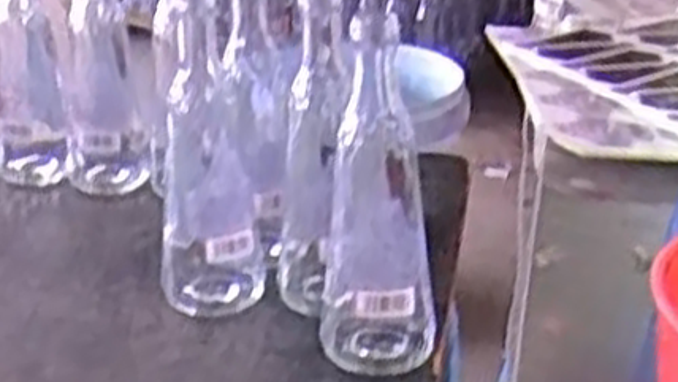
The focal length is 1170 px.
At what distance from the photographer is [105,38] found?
951 mm

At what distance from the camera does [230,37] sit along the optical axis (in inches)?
29.91

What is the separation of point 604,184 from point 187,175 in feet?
1.01

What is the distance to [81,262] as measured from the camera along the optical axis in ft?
2.84

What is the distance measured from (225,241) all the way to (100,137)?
237mm

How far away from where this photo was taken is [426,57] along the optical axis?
1783 millimetres

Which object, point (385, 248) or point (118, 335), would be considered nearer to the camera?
point (385, 248)

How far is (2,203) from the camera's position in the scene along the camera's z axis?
959mm

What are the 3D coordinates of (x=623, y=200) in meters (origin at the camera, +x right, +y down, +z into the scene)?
(0.200, 0.007, 0.835)

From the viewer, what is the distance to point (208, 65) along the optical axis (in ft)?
2.38

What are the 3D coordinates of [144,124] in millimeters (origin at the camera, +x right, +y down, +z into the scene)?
(-158, -54, 942)

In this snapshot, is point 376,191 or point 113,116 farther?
point 113,116

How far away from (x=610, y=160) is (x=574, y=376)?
0.919 ft

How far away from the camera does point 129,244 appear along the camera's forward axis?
34.37 inches

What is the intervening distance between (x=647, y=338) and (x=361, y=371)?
0.546 feet

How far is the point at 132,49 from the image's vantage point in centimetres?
92.5

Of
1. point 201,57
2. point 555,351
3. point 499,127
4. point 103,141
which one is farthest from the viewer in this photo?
point 499,127

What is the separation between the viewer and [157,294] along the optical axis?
0.79 m

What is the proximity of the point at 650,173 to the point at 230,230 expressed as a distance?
1.045 feet

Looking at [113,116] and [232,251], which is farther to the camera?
[113,116]

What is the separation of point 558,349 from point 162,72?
0.41 metres

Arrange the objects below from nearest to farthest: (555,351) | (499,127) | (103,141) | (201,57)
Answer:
(555,351) → (201,57) → (103,141) → (499,127)

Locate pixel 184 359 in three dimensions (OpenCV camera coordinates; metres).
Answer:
(-0.095, 0.103, 0.716)
